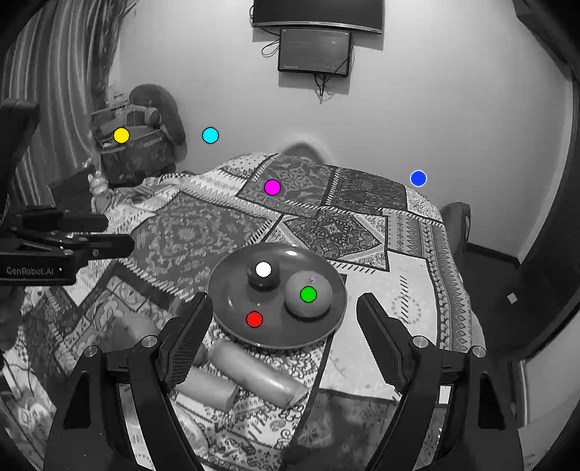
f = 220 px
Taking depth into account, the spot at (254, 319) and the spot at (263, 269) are 69 mm apart.
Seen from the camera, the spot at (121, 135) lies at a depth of 1038 mm.
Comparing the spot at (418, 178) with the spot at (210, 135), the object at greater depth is the spot at (210, 135).
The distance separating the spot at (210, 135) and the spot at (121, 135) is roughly 636 mm.
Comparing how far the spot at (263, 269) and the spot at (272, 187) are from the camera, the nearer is the spot at (263, 269).
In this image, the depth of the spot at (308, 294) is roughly 265 mm.
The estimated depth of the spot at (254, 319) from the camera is 276 mm.
